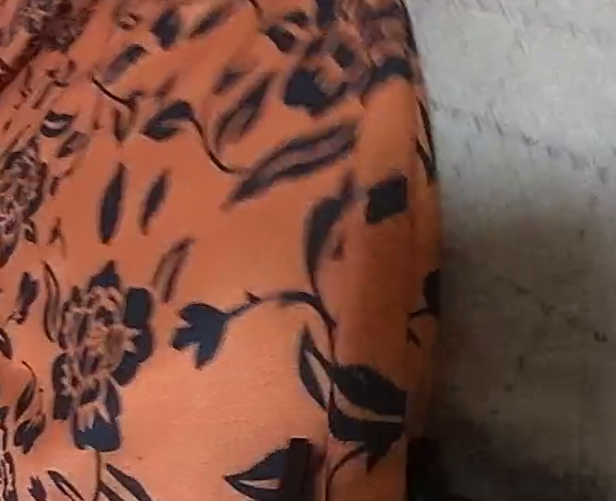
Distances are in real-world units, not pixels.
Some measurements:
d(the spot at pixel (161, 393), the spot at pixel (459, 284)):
92 mm.
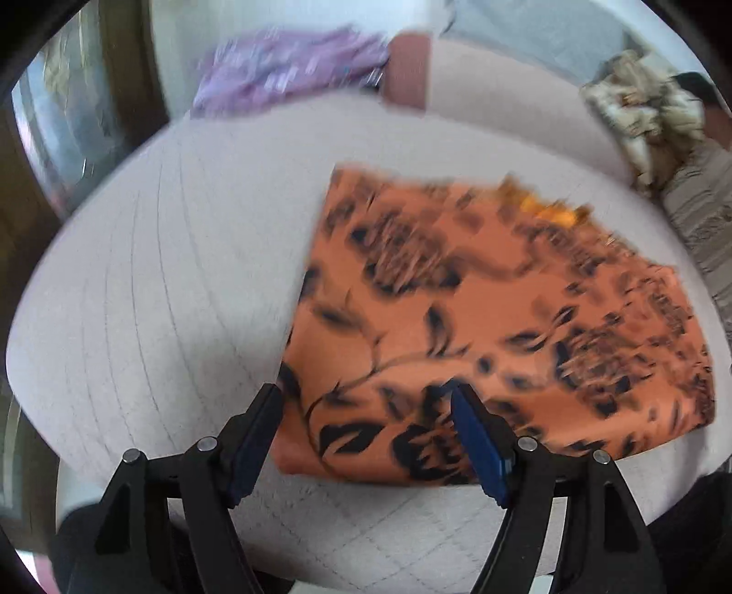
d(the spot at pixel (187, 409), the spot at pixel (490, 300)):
193 mm.
